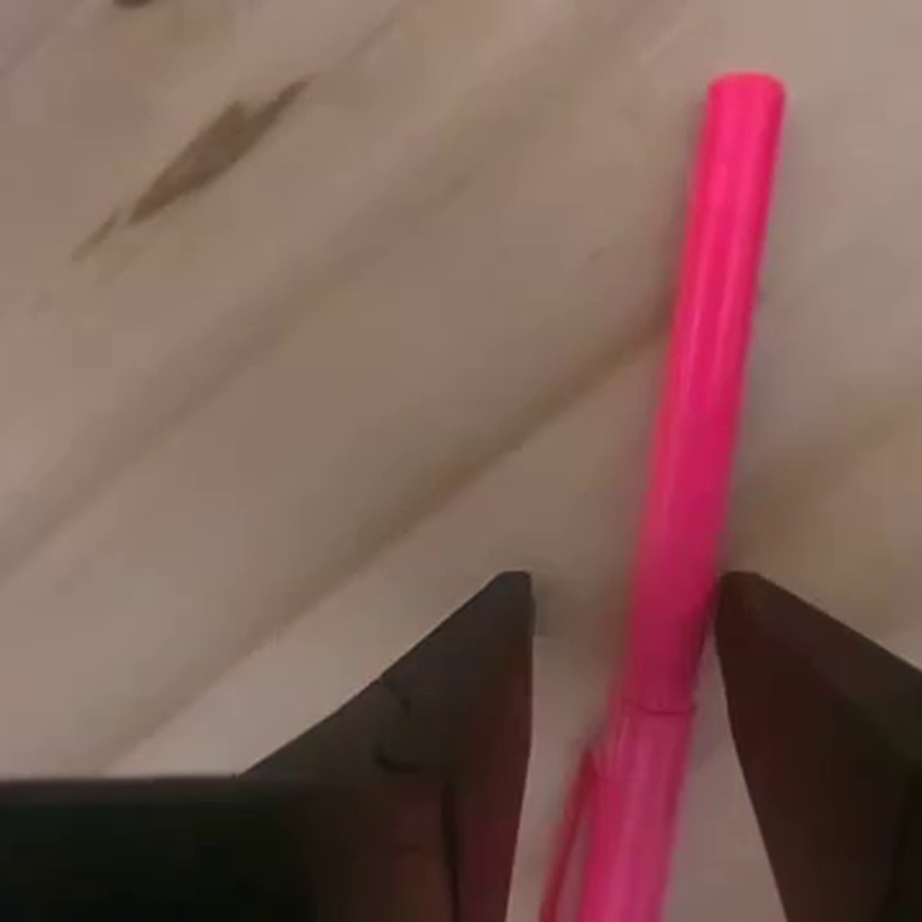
The distance separating the pink marker at <695, 408> from the fingertips is 28 mm.
